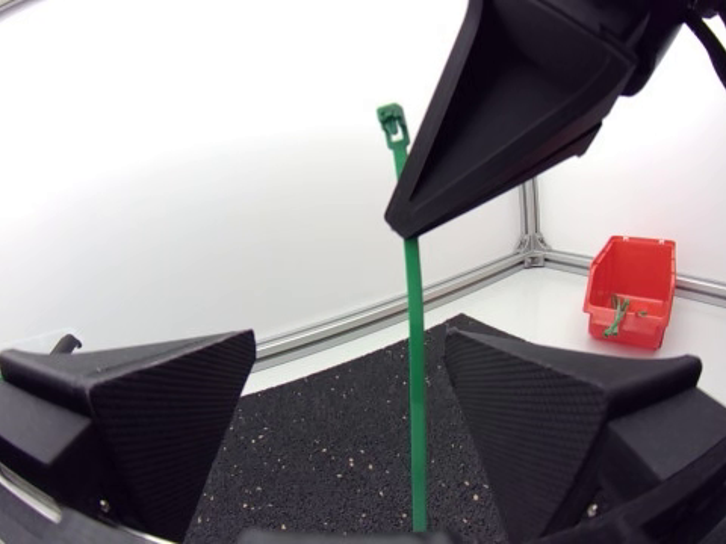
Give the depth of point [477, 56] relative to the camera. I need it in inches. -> 3.0 in.
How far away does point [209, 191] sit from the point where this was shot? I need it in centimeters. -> 49.3 cm.
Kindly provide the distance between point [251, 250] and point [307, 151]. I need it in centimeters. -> 19.3 cm.
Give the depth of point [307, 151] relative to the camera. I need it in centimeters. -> 55.7 cm.
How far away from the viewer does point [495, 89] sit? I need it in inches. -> 3.1 in.
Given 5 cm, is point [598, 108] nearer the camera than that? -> No.
